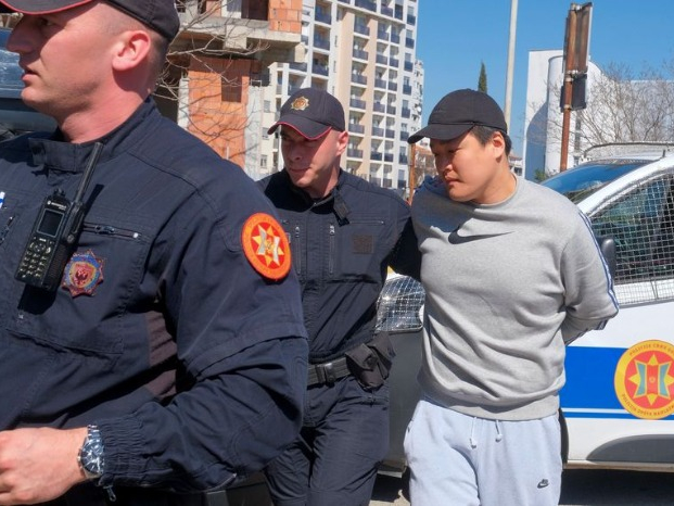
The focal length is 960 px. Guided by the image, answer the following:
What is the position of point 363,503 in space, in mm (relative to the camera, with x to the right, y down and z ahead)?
(95, 917, 3529)

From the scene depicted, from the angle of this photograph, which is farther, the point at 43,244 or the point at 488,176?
the point at 488,176

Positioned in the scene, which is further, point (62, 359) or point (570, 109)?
point (570, 109)

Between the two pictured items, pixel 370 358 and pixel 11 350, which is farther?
pixel 370 358

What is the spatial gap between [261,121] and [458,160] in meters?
15.5

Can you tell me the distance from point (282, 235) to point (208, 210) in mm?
161

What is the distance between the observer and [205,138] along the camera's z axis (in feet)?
46.1

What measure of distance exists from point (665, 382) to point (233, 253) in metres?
3.95

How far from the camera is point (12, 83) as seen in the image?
4.18m

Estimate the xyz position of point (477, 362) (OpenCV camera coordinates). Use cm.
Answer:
(48, 37, 328)

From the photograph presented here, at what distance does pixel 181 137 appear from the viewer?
1824 mm

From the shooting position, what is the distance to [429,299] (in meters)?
3.51

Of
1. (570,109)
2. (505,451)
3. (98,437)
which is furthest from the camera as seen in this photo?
(570,109)

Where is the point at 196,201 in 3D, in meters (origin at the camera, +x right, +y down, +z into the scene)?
(-0.24, -0.09, 1.67)

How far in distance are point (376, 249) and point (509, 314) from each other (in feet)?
2.31

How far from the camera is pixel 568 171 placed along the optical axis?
19.7ft

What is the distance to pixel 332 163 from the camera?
384 cm

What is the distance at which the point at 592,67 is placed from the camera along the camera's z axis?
29799mm

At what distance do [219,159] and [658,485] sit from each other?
5288mm

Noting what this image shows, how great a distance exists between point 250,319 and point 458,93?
82.1 inches

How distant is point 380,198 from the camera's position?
388 centimetres

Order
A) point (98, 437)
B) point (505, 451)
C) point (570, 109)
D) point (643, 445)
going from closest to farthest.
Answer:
1. point (98, 437)
2. point (505, 451)
3. point (643, 445)
4. point (570, 109)

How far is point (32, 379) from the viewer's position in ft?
5.42
